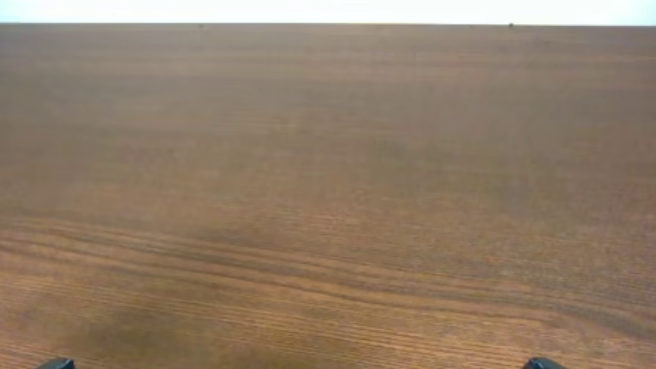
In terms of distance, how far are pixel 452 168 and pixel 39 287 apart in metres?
0.309

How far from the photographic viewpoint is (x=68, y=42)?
1.974ft

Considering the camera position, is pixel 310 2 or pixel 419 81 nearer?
pixel 419 81

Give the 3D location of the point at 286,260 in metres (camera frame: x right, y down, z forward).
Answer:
(-0.028, 0.050, 0.304)

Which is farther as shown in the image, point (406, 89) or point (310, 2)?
point (310, 2)

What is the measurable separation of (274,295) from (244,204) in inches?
3.49

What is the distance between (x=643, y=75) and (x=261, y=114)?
0.369 metres

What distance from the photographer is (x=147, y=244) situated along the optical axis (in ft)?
1.042

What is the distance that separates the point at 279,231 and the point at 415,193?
0.106m

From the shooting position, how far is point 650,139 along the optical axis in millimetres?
390

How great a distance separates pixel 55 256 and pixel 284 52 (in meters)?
0.341

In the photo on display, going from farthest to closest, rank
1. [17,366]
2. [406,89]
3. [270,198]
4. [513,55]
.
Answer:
[513,55], [406,89], [270,198], [17,366]

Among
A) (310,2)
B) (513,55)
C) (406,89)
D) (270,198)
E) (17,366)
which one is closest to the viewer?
(17,366)

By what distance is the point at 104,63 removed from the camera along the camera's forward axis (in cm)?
54.6

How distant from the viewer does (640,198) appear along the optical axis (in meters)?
0.339

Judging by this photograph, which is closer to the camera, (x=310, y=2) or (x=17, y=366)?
(x=17, y=366)

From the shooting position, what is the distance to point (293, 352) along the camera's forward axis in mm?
252

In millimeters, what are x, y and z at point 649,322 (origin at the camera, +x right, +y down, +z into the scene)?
(177, 76, 262)

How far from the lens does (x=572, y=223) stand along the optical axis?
0.322 meters

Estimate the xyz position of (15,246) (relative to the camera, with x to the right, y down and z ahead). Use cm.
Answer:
(-22.7, 4.5, 32.0)

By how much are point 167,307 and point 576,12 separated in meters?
0.544

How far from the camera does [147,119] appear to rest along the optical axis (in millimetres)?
445

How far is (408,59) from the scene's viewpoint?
1.694 ft
